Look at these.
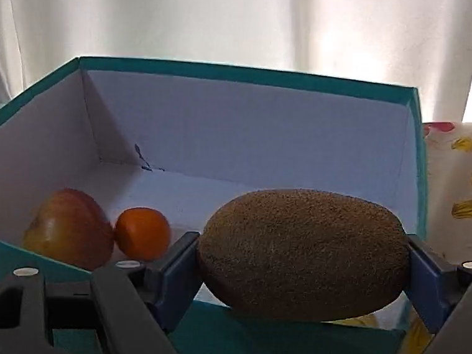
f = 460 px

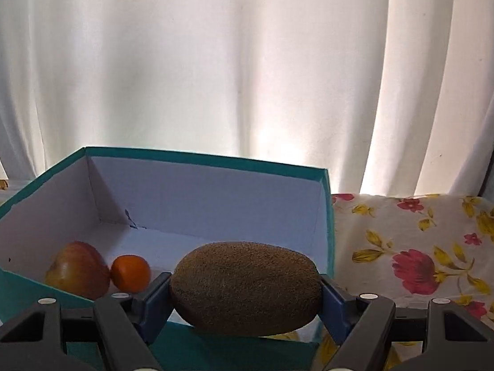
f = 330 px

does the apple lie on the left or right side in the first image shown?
Left
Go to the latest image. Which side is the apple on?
Left
